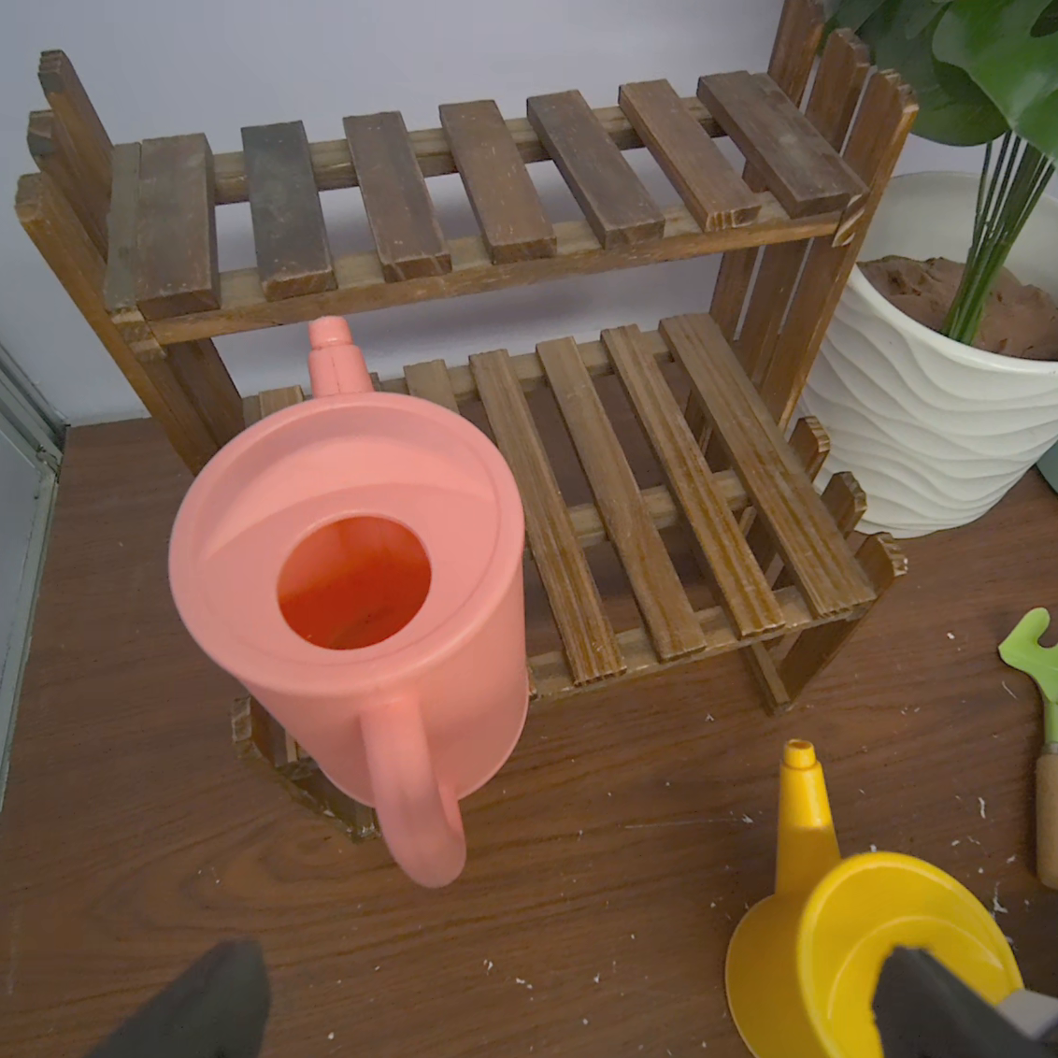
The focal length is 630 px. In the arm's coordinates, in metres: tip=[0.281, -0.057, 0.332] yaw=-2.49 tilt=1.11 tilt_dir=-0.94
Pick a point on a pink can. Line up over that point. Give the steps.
Pink can: at (346, 596)
Where the gripper would land: (546, 1054)
Offset right in the picture: about -0.062 m
Offset up in the picture: about 0.094 m
Picture right, in the arm's axes = (cos(yaw), sin(yaw)) = (cos(-2.49), sin(-2.49)) = (-0.795, -0.606)
Picture up, in the arm's axes = (-sin(yaw), cos(yaw)) = (0.606, -0.795)
Move = offset right * picture right + offset up * picture up = -0.062 * (-0.795, -0.606) + 0.094 * (0.606, -0.795) = (0.106, -0.037) m
Goal = tip + move = (0.281, -0.057) + (0.106, -0.037) = (0.387, -0.094) m
Length of the move = sqrt(0.106^2 + (-0.037)^2) = 0.112 m
Lined up to begin with (within 0.02 m)? 0.112 >= 0.02, so no
